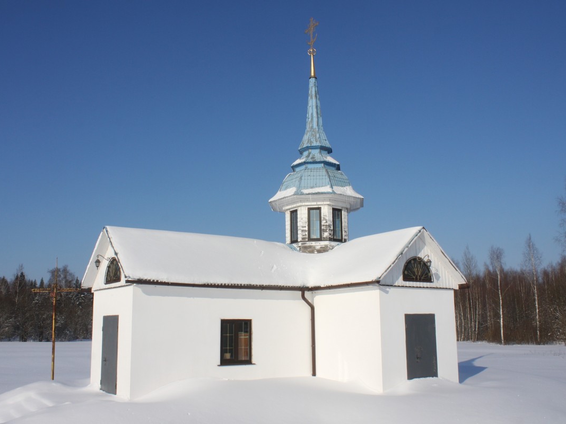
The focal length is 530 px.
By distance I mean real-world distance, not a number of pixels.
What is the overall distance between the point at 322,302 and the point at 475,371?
729 centimetres

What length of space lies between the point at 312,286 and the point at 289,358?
2.32m

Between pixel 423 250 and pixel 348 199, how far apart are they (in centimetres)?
591

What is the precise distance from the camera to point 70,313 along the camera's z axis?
54.3 meters

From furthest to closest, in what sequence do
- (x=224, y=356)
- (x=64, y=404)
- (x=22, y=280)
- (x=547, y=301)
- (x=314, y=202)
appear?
(x=22, y=280) > (x=547, y=301) > (x=314, y=202) > (x=224, y=356) > (x=64, y=404)

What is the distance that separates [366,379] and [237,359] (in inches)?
147

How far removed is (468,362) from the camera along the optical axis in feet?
82.6

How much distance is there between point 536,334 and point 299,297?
3247cm

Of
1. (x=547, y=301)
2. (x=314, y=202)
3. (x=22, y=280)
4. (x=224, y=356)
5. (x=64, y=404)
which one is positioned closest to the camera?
(x=64, y=404)

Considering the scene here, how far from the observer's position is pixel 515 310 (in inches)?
2002

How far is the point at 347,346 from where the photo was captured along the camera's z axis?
15612 millimetres

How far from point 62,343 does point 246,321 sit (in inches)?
1498

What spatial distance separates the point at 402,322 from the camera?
15.3m

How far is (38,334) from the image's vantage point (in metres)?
50.6

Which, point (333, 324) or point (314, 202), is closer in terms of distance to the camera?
point (333, 324)

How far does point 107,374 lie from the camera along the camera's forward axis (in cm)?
1510

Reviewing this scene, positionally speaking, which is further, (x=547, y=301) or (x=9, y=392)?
(x=547, y=301)

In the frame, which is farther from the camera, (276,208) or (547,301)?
(547,301)

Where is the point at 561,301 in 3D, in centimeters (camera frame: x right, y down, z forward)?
(2296, 741, 4380)

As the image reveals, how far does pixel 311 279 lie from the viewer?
17597mm

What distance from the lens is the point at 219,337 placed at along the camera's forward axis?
15.1 meters

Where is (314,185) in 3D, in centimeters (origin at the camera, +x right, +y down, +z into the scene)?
(129, -111, 2176)

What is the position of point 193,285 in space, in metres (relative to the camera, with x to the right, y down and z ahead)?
(-2.53, 2.09, 14.83)
